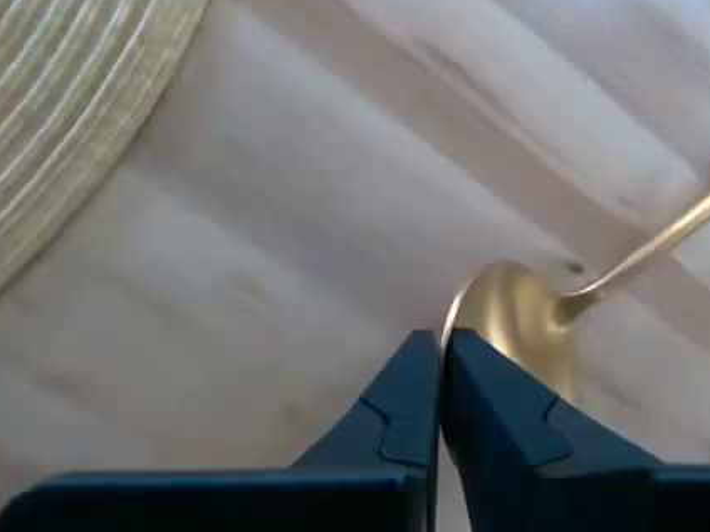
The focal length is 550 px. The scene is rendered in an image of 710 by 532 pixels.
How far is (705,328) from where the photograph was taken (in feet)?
0.527

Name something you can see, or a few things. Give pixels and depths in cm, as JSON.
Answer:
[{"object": "gold spoon", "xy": [638, 257], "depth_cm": 15.5}]

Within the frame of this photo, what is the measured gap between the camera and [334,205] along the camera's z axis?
0.131 meters

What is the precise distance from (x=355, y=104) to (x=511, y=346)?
0.072m

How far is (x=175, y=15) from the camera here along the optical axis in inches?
4.73

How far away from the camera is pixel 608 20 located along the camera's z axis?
155 millimetres

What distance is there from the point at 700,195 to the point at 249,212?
0.451ft

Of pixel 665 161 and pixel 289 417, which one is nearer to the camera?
pixel 289 417

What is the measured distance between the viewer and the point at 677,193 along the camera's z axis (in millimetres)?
159

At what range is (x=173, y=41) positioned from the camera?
0.393ft

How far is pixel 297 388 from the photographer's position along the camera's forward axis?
12.8 cm

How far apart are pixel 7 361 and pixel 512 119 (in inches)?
5.13

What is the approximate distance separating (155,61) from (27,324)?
6.0cm

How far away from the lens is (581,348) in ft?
0.486

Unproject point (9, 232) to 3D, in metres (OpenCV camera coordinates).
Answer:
(-0.068, -0.007, 0.111)

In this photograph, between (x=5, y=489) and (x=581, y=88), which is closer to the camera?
(x=5, y=489)

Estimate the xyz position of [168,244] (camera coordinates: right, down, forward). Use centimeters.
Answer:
(-4.0, -0.5, 12.1)

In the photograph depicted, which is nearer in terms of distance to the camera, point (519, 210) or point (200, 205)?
point (200, 205)
